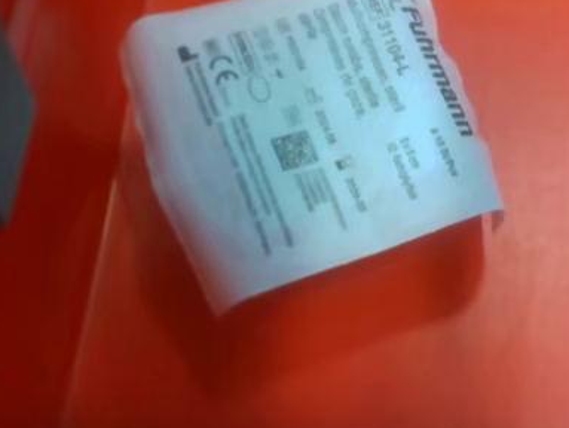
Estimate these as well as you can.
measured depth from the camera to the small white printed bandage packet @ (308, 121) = 20cm
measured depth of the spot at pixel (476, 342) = 20cm
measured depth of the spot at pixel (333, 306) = 21cm
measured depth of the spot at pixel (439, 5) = 24cm
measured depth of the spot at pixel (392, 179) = 19cm
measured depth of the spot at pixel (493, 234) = 21cm
